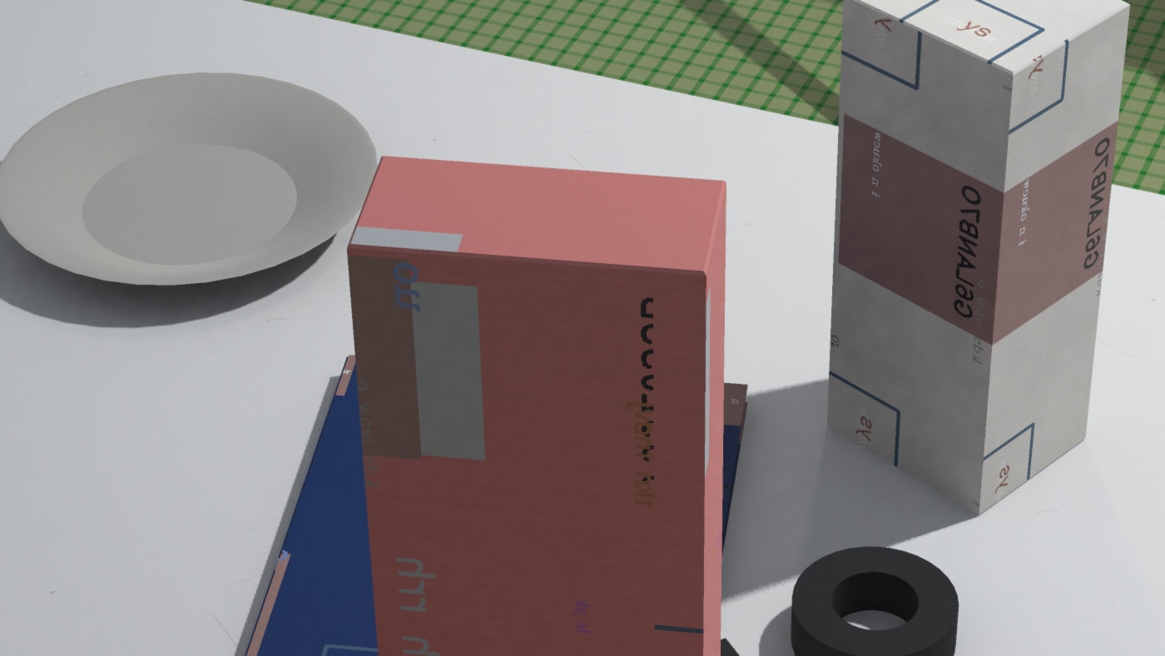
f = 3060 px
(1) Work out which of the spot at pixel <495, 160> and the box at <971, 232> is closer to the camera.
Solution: The box at <971, 232>
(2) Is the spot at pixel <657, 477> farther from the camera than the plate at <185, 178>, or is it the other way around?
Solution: The plate at <185, 178>
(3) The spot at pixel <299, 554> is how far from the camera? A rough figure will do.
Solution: Roughly 116 centimetres
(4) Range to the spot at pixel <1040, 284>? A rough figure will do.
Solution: Roughly 115 centimetres
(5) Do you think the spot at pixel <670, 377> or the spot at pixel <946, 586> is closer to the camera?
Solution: The spot at pixel <670, 377>
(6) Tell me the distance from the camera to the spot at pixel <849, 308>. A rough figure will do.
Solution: Roughly 119 centimetres
